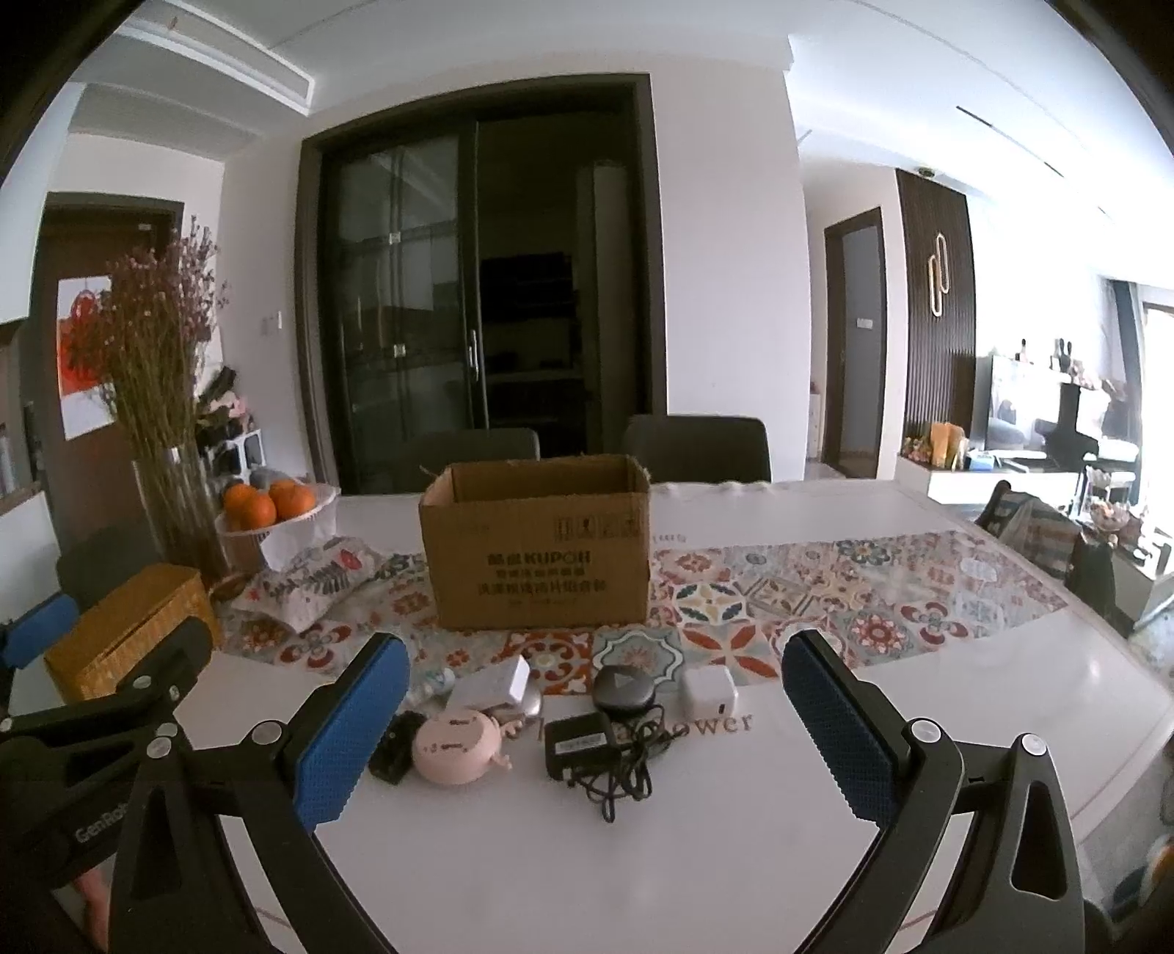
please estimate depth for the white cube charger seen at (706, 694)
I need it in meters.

approx. 0.340 m

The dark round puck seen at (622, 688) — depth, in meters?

approx. 0.356 m

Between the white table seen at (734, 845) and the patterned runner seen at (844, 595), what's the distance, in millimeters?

approx. 368 mm

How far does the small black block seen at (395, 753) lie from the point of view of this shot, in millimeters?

approx. 284 mm

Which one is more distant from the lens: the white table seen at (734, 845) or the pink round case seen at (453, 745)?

the pink round case

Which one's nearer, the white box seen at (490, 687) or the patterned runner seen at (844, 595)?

the white box

